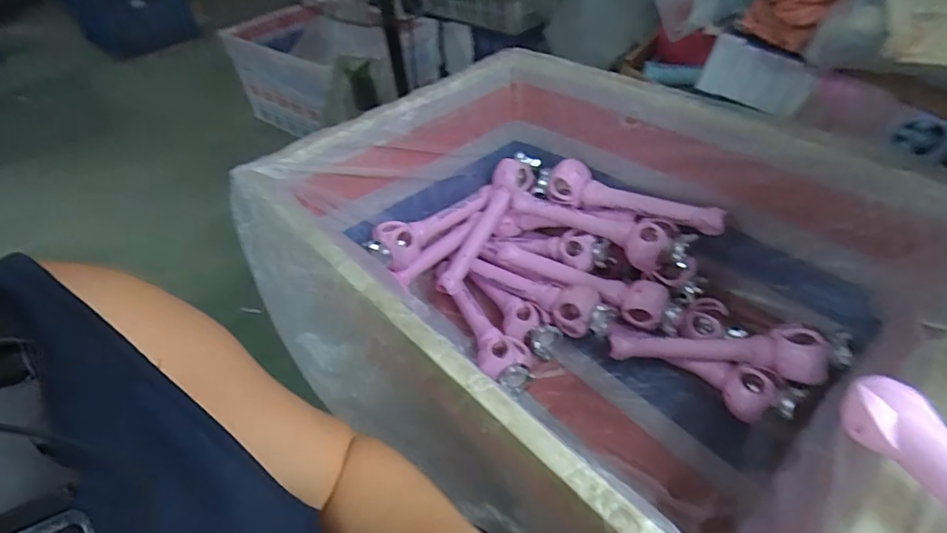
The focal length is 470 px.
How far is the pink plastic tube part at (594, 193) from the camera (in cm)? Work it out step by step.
Edges: (549, 175), (722, 232)
Actual size ≈ 33.7 cm
Apparent size = √((722 - 549)² + (232 - 175)²) = 182 px
Distance from the camera = focal length · actual size / apparent size = 470 · 33.7 / 182 = 87.0 cm
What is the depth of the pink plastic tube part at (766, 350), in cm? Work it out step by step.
Edges: (611, 334), (828, 363)
Actual size ≈ 37.2 cm
Apparent size = √((828 - 611)² + (363 - 334)²) = 219 px
Distance from the camera = focal length · actual size / apparent size = 470 · 37.2 / 219 = 79.8 cm
